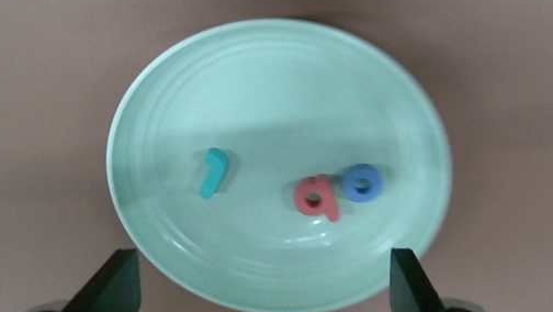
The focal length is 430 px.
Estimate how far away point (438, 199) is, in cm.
24.8
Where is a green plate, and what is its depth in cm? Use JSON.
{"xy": [301, 100], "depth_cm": 25.2}
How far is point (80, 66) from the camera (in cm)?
25.5
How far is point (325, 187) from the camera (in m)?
0.27
